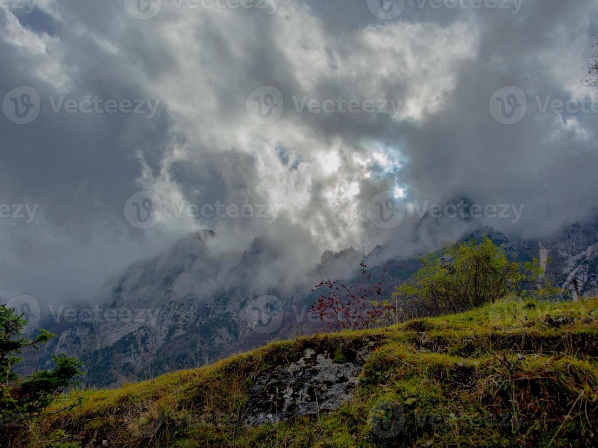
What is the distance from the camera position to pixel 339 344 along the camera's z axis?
618 cm

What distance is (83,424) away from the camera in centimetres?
554

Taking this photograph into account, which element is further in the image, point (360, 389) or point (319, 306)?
point (319, 306)

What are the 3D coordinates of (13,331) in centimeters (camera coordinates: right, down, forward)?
(-453, 173, 466)

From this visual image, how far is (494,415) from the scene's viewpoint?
356cm

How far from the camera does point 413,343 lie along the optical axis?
18.7 ft

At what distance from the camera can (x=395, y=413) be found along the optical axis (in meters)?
4.09

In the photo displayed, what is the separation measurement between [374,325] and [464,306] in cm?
282

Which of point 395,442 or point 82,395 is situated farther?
point 82,395

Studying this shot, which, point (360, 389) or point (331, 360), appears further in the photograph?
point (331, 360)

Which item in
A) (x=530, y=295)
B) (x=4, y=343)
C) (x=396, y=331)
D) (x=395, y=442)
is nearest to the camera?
(x=395, y=442)

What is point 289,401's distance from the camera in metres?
5.30

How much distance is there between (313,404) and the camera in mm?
5081

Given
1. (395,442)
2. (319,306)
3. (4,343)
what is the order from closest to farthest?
(395,442) → (4,343) → (319,306)

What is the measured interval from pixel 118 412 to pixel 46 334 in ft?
7.20

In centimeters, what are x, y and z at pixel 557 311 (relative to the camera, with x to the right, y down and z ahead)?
(440, 150, 508)

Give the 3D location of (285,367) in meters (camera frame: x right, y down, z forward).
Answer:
(-0.27, 2.97, 6.09)

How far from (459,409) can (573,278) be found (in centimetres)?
415

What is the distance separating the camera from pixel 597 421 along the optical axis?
305 cm

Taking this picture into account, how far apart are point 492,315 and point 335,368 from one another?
3392 millimetres

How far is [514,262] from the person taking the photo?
17.0m

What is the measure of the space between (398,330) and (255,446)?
3.51 m

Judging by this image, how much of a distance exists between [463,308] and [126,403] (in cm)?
922
